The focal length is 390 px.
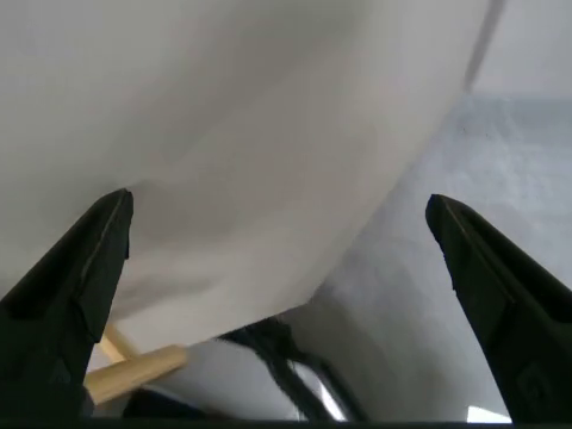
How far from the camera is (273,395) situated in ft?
1.68

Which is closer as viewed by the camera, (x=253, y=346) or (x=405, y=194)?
(x=253, y=346)

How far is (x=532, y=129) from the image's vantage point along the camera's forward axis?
2.187 feet

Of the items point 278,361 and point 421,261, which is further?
point 421,261

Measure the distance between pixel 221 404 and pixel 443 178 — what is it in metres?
0.52

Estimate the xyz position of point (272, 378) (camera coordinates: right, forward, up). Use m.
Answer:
(-0.018, 0.512, -0.216)

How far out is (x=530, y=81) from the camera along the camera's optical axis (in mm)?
548

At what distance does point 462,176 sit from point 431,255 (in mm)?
145

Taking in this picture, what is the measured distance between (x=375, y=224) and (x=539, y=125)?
11.92 inches

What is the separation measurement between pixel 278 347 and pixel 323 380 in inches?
2.70

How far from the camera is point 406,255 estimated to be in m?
0.71

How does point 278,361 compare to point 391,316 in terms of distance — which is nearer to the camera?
point 278,361

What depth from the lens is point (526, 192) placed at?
2.187 ft

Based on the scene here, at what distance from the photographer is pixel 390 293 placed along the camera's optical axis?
2.332ft

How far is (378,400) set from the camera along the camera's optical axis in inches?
27.52

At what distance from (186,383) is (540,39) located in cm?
59.5

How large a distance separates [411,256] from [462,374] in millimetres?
207

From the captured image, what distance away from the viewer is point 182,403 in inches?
20.04

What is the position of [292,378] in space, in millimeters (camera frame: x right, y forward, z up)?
(7, 474, -199)

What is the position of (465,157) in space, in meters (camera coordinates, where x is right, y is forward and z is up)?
(0.306, 0.694, 0.097)

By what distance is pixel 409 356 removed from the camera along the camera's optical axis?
2.268 ft
